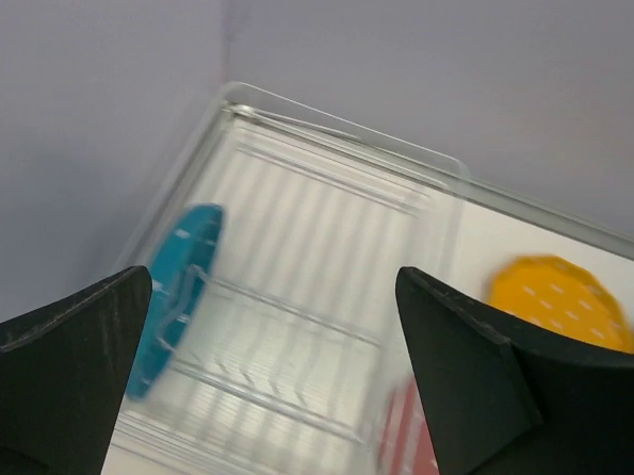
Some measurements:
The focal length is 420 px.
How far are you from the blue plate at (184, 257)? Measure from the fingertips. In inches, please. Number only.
8.3

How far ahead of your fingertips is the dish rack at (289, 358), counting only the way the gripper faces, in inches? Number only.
4.2

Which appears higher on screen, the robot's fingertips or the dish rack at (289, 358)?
the robot's fingertips

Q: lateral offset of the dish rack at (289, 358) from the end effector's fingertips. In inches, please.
right 0.2

